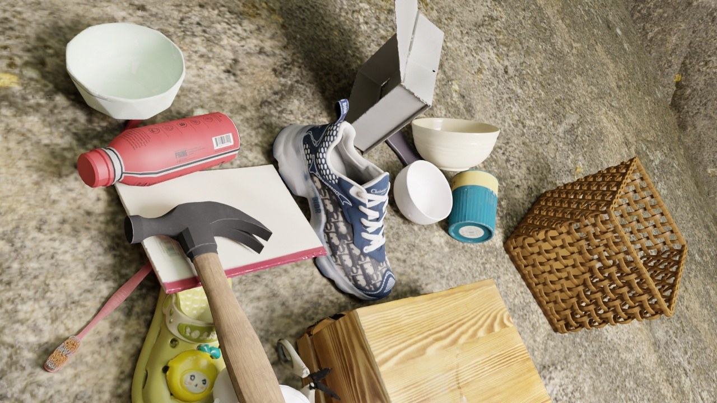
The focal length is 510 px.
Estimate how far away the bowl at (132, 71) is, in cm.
56.3
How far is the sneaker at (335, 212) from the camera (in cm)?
68.1
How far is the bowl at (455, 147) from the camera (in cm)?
89.6
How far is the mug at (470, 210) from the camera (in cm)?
91.4
